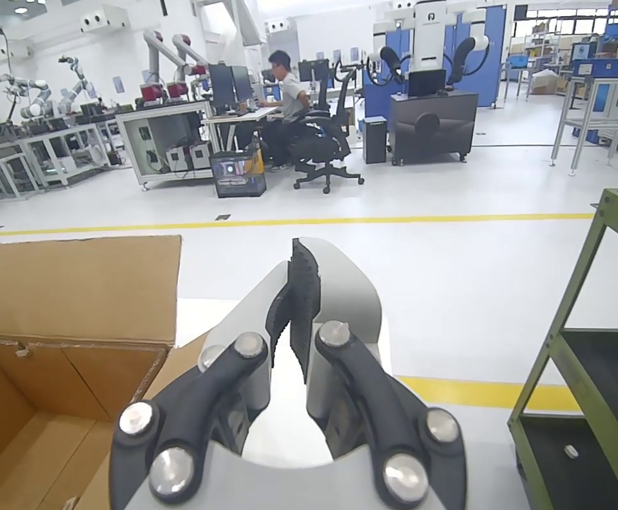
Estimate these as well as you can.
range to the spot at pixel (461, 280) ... 1.634 meters
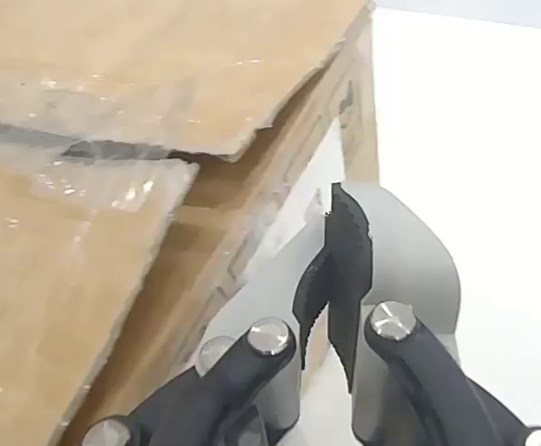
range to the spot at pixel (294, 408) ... 0.091 meters
